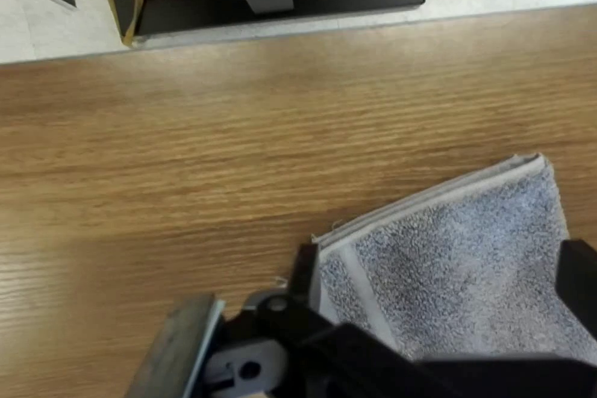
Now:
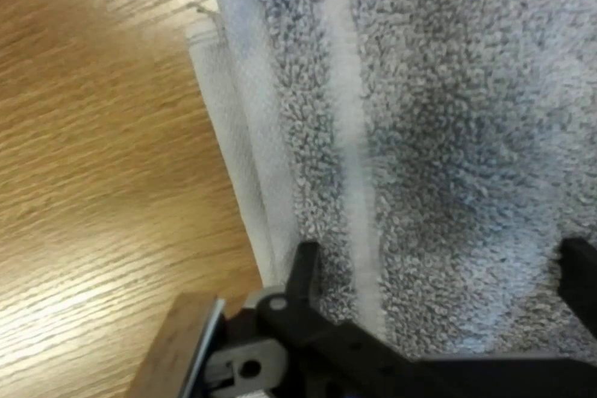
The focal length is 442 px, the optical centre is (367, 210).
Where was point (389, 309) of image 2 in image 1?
out of view
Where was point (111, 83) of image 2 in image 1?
[77, 324]
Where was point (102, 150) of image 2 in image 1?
[59, 355]
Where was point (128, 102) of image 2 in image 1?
[84, 335]
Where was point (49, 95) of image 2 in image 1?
[38, 322]
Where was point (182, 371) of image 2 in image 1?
on the gripper
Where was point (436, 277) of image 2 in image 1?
out of view
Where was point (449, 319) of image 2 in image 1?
out of view
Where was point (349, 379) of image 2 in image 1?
on the gripper
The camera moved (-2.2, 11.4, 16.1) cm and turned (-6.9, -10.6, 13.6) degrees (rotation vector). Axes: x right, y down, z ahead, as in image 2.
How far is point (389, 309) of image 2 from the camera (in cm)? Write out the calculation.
Match in image 1: out of view, so can't triangulate
Depth ≈ 17.1 cm
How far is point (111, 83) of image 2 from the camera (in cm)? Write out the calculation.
Match in image 1: (77, 324)
Lens distortion: small
Without the rotation = (77, 324) rotated by (6.9, 10.6, -13.6) degrees = (212, 310)
Shift in y = 310 - 83 = 227 px
Pixels from centre = 310 - 210 = 100 px
Depth = (focal length · move down - pixels from centre · move ahead) / shift = (442 · 11.4 - 100 · 16.1) / 227 = (5038.8 - 1610) / 227 = 3428.8 / 227 = 15.1 cm
